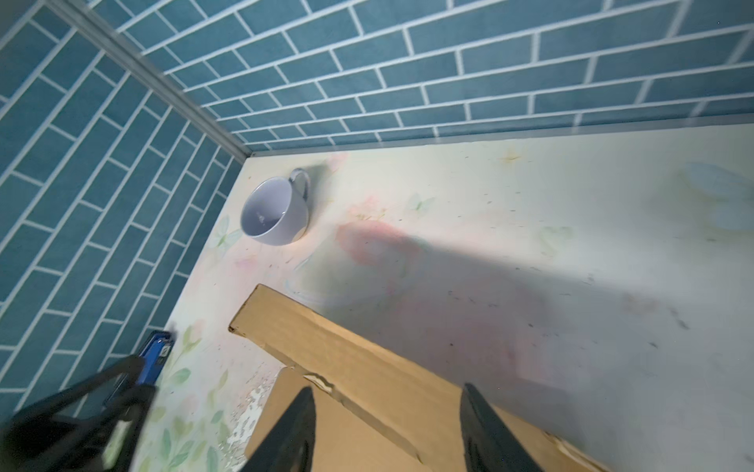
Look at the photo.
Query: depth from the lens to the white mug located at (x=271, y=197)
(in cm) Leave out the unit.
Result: 51.3
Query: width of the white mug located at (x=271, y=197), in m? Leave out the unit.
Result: 0.126
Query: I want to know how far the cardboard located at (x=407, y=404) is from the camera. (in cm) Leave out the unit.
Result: 18.5
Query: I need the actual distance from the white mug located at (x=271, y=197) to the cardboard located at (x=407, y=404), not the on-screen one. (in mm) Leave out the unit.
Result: 443
